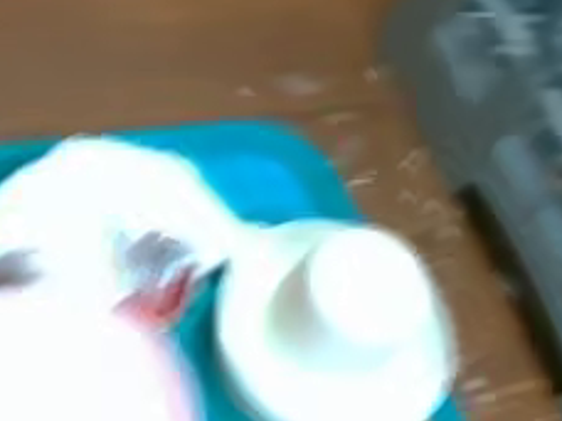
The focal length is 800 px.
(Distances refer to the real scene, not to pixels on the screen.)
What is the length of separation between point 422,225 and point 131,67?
0.672 feet

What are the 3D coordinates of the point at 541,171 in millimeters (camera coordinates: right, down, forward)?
(158, -24, 478)

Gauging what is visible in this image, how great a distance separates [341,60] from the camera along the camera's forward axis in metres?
0.573

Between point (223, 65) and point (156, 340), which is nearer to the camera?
point (156, 340)

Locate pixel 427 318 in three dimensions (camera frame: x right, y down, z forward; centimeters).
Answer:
(7.3, 5.4, 39.0)

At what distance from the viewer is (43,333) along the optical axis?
333mm

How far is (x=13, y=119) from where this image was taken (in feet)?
1.475

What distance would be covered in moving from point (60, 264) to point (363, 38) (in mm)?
327

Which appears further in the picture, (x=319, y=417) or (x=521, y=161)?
(x=521, y=161)

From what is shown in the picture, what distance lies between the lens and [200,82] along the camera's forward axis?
514 mm

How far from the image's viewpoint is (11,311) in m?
0.332

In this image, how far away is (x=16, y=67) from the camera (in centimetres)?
46.9

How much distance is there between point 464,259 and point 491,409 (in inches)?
4.03

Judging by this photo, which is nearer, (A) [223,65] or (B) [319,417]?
(B) [319,417]

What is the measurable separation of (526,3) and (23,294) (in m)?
0.442

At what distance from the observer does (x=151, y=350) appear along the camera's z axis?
13.42 inches

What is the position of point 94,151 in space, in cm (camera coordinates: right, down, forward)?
(-8.9, -2.8, 39.9)

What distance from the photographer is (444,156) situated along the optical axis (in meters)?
0.542

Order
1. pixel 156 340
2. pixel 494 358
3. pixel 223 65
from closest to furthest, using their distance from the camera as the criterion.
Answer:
pixel 156 340, pixel 494 358, pixel 223 65

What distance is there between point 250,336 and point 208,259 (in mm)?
49

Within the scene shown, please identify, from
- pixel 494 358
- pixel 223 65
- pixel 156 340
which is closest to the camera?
pixel 156 340

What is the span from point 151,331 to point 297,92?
24.1 centimetres

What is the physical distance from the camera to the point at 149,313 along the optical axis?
368 millimetres
